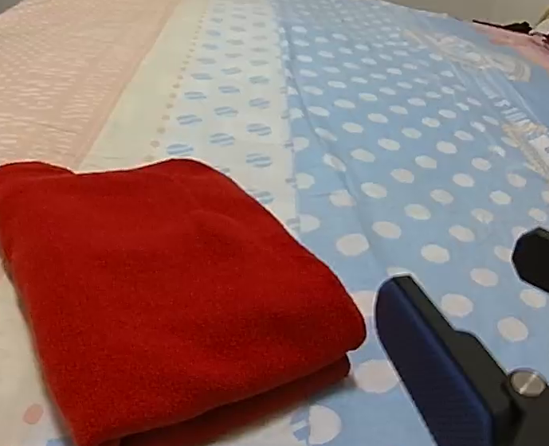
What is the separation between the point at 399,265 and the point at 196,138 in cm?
25.6

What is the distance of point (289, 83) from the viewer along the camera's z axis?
69.8 centimetres

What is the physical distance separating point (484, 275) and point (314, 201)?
177 mm

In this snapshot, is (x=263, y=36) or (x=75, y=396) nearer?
(x=75, y=396)

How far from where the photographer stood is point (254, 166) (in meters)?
0.495

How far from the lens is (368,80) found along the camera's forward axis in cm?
77.5

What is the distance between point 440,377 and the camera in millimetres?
85

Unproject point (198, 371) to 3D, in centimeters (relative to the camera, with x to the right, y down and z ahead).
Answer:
(-3.6, 7.6, 23.8)

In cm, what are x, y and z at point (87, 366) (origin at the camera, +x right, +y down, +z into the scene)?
(-8.8, 7.3, 22.0)

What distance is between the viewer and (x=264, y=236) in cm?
34.1

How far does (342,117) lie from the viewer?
636 mm

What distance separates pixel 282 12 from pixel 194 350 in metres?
0.950

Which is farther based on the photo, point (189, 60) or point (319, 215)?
point (189, 60)

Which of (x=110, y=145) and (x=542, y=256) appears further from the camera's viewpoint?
(x=110, y=145)

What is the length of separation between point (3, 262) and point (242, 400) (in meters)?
0.194

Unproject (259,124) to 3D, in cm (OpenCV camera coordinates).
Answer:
(-1.7, -11.6, 57.2)

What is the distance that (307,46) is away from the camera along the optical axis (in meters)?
0.863

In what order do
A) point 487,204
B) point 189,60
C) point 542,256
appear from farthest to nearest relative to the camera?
point 189,60, point 487,204, point 542,256

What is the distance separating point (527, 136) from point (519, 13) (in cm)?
181.3

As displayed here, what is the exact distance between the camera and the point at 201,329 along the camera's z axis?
258mm

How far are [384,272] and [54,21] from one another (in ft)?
2.455

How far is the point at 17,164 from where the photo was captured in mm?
365

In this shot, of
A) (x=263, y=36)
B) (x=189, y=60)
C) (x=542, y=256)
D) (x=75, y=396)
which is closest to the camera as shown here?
(x=542, y=256)
